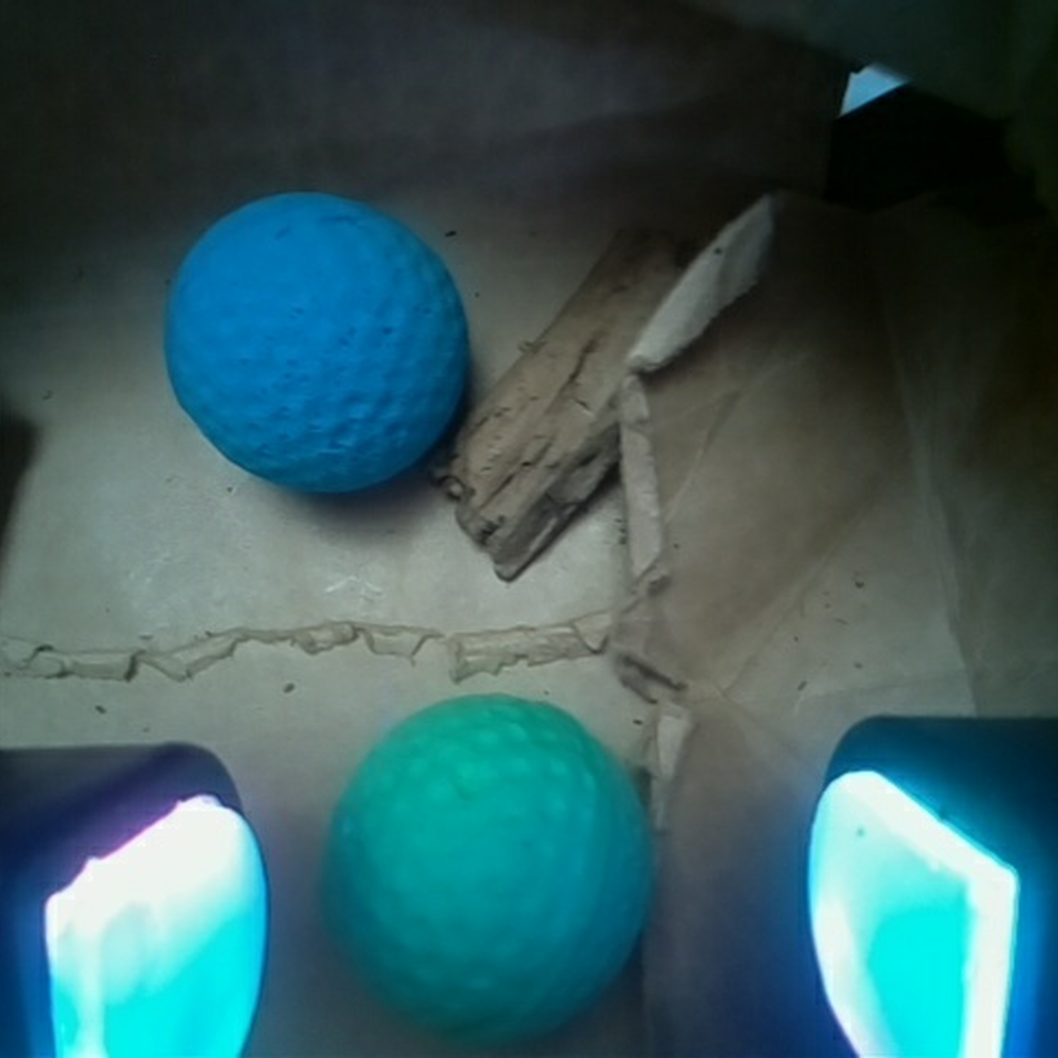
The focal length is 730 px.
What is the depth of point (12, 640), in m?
0.112
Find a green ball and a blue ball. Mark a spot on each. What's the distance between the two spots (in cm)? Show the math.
Green ball: at (486, 869), depth ≈ 7.5 cm
Blue ball: at (316, 318), depth ≈ 8.3 cm
Offset across the image ≈ 6.3 cm
Depth offset = 8.3 - 7.5 = 0.8 cm
Straight-line distance = √(offset across the image² + depth offset²) = √(6.3² + 0.8²) = 6.4 cm
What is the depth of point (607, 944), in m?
0.079
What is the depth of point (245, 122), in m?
0.115
